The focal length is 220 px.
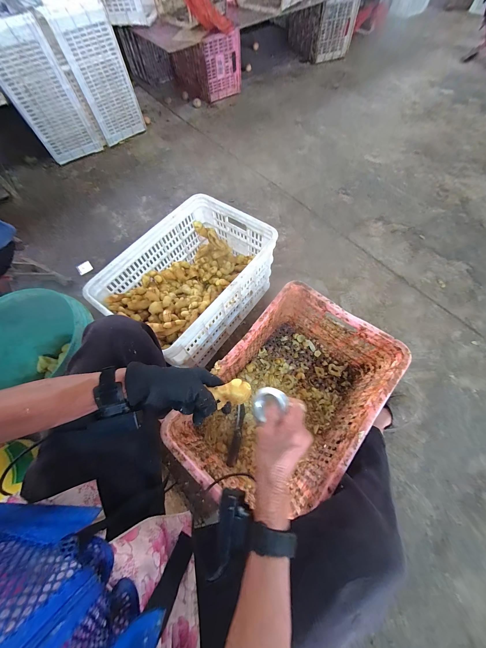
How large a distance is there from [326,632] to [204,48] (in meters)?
2.29

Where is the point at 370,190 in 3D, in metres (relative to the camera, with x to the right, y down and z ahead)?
(0.666, -0.695, 1.153)

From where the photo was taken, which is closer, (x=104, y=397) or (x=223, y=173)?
(x=104, y=397)

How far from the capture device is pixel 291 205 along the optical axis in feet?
3.65

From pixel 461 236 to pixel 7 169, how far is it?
2.57 meters

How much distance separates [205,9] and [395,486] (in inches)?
89.34

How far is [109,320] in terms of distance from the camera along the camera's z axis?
1.325ft

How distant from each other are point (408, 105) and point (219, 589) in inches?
89.78

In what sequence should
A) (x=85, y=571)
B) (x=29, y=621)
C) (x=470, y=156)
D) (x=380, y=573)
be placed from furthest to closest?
(x=470, y=156), (x=380, y=573), (x=85, y=571), (x=29, y=621)

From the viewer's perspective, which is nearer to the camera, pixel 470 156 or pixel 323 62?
pixel 470 156

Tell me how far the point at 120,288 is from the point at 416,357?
3.479ft

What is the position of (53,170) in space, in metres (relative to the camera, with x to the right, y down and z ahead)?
(-1.129, -0.917, 1.321)

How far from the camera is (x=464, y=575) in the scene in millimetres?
563

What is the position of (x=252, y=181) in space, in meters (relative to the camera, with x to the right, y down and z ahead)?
(0.049, -0.763, 1.189)

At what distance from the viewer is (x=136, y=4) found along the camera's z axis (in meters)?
1.30

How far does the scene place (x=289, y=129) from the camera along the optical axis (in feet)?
4.70

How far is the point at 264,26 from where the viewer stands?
70.07 inches

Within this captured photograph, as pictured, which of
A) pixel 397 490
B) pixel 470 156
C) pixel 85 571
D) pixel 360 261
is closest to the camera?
pixel 85 571

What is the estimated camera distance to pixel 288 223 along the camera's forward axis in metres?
1.06

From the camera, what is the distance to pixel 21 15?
988 millimetres

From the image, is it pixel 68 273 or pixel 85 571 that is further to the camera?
pixel 68 273

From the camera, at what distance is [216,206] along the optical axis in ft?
2.52

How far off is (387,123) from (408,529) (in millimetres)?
2038
